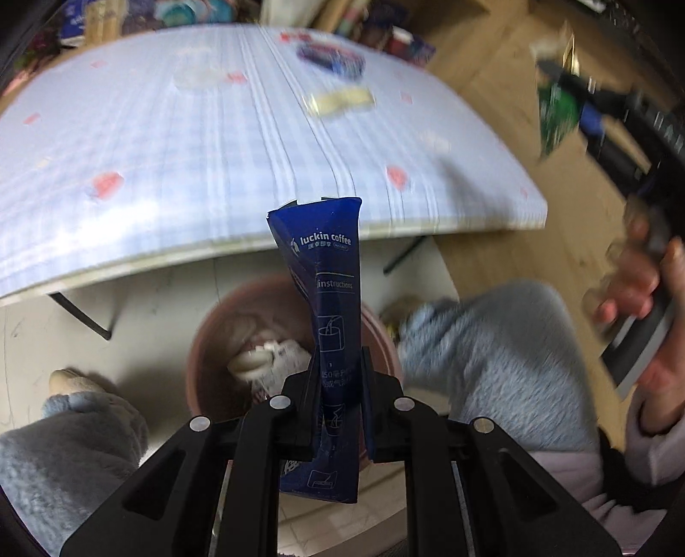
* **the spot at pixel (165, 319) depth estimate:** 52.8 cm
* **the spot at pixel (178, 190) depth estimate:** 14.6 cm
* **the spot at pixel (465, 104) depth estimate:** 57.0 cm
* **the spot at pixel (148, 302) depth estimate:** 52.4 cm
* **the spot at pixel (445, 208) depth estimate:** 26.4 cm
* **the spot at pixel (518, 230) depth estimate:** 67.5 cm
